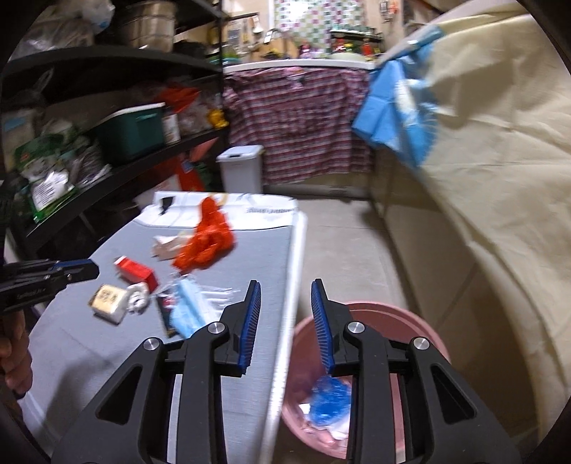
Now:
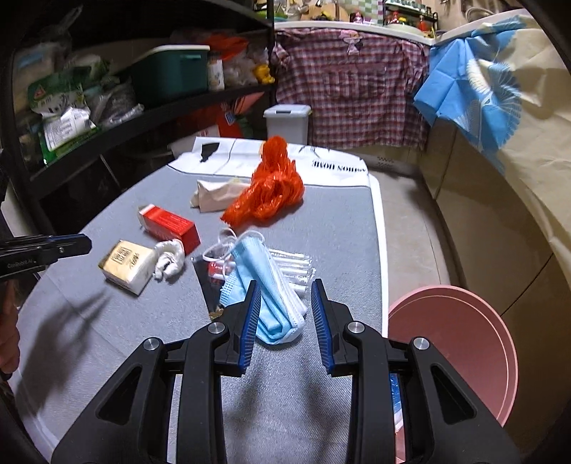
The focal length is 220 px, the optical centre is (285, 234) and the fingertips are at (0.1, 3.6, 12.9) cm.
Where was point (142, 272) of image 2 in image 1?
[120, 307]
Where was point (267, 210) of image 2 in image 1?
[205, 256]
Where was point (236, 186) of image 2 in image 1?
[183, 239]
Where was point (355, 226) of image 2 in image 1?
[272, 262]
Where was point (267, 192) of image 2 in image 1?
[204, 243]
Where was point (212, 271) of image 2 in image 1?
[166, 303]
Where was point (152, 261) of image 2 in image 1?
[126, 299]
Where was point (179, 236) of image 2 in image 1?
[144, 279]
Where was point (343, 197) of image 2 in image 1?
[267, 238]
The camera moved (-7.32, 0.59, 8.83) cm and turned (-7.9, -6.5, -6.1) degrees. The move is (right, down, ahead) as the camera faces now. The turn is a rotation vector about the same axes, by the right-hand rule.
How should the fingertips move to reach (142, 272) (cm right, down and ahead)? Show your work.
Same point in image 1: (120, 307)
Lens distortion: too large to triangulate
Estimated depth ≈ 20.2 cm
Right of the camera ≈ -15.8 cm
Down from the camera ≈ 4.2 cm
Offset = (right, down, depth) − fingertips = (-15.8, 4.2, 20.2) − (0.1, 3.6, 12.9) = (-15.9, 0.6, 7.3) cm
Would closing now pinch that exact spot? no
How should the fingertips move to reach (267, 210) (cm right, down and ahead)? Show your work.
Same point in image 1: (205, 256)
Lens distortion: too large to triangulate
Estimated depth ≈ 27.9 cm
Right of the camera = (x − centre x) × depth ÷ focal length = (267 − 285) × 27.9 ÷ 220 = -2.3 cm
Down from the camera = (y − centre y) × depth ÷ focal length = (210 − 234) × 27.9 ÷ 220 = -3.0 cm
Offset = (right, down, depth) − fingertips = (-2.3, -3.0, 27.9) − (0.1, 3.6, 12.9) = (-2.4, -6.6, 15.0) cm
Would closing now pinch that exact spot? no
